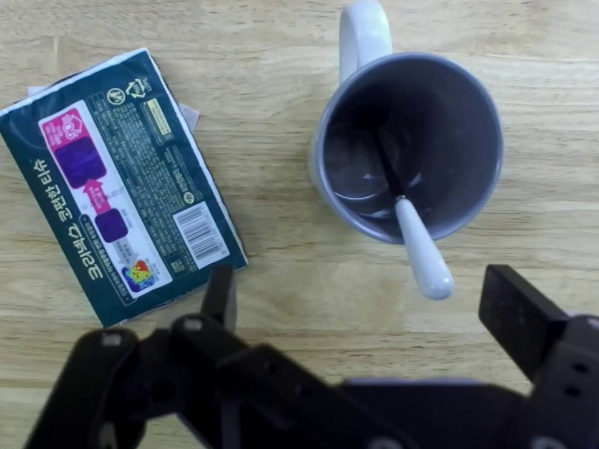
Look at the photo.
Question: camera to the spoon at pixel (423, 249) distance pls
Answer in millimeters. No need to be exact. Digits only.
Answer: 186

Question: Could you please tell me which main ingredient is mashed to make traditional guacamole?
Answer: Avocado

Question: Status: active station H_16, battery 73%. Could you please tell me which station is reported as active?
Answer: The active station is H_16.

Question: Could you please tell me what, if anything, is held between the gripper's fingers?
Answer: Nothing

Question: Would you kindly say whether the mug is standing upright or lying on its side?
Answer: Standing upright

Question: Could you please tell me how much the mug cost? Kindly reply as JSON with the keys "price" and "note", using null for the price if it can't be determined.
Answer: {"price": null, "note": "The mug's price can't be told from the photo."}

